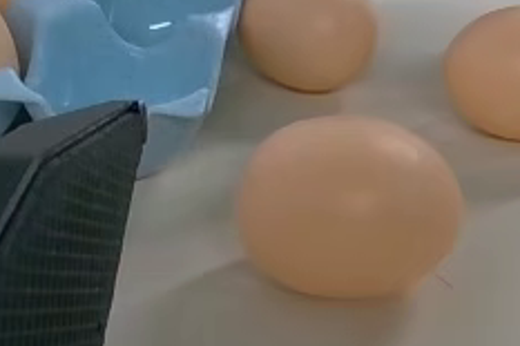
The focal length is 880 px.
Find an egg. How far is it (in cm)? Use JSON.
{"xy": [349, 204], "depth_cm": 18.1}
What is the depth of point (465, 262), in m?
0.210
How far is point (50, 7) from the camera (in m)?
0.234
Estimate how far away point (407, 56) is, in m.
0.305
